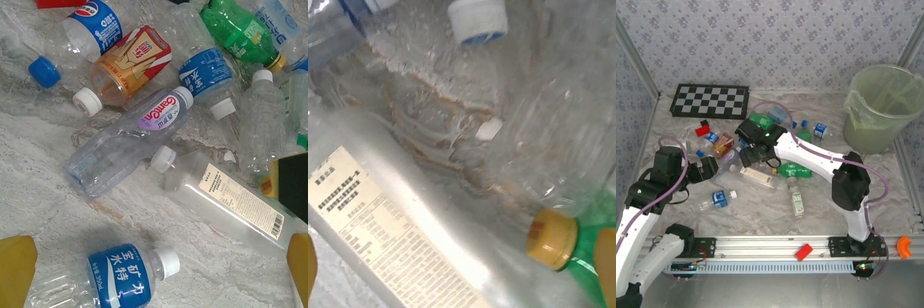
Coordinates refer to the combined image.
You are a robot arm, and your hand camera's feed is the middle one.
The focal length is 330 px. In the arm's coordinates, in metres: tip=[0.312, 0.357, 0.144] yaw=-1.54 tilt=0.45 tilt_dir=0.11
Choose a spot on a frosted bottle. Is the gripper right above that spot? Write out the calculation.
Frosted bottle: pixel (392, 232)
Where the gripper would land: (462, 178)
Gap right in the picture ≈ -0.034 m
Gap up in the picture ≈ -0.017 m
Picture right, in the arm's axes = (cos(yaw), sin(yaw)) = (cos(-1.54), sin(-1.54)) = (0.031, -1.000)
Picture up, in the arm's axes = (-sin(yaw), cos(yaw)) = (1.000, 0.031)
Move = gap right * picture right + gap up * picture up = -0.034 * (0.031, -1.000) + (-0.017) * (1.000, 0.031) = (-0.018, 0.033) m
Target = tip + move = (0.312, 0.357) + (-0.018, 0.033) = (0.294, 0.390) m
Distance to move = sqrt((-0.018)^2 + 0.033^2) = 0.038 m
Lined up (within 0.02 m)? 0.038 >= 0.02, so no
